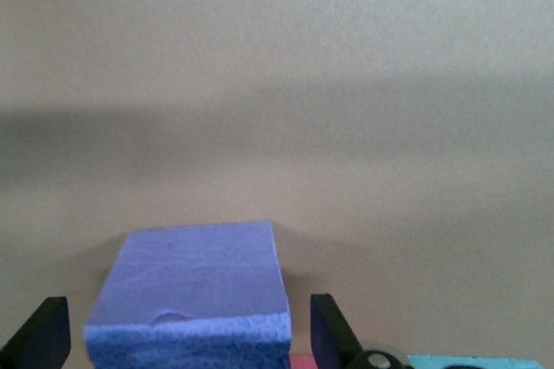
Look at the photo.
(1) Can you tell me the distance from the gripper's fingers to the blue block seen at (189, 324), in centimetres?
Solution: 5.4cm.
